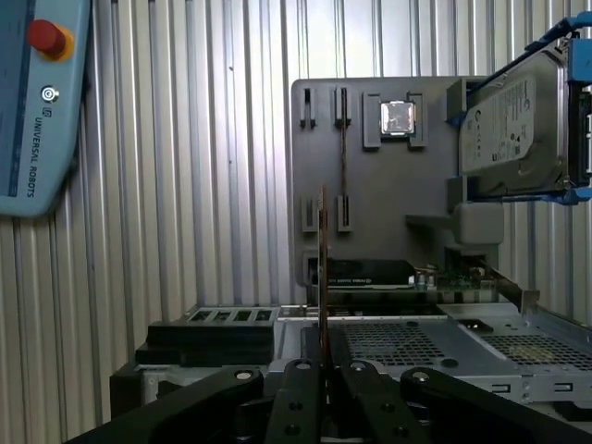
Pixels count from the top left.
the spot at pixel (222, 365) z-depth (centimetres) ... 23.3
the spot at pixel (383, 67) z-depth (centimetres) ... 38.1
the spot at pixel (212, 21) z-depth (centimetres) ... 38.3
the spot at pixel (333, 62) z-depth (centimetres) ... 38.2
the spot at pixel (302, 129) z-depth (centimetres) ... 37.8
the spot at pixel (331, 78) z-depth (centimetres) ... 38.1
